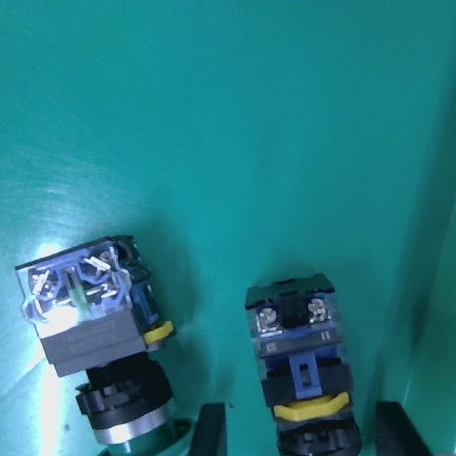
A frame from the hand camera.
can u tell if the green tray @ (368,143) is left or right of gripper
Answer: right
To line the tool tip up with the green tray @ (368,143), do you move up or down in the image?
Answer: up
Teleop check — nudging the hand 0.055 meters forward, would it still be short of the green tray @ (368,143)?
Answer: nope
